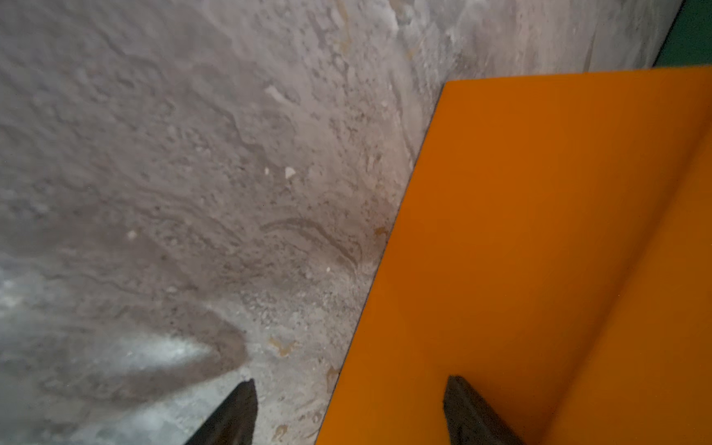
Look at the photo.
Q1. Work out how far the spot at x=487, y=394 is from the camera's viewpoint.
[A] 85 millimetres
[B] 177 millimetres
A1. A

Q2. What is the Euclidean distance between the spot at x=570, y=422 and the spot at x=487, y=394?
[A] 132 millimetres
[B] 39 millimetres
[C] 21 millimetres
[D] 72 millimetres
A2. C

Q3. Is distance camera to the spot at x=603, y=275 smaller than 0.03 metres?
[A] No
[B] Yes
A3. A

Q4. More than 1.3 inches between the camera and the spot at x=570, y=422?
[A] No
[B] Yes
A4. B

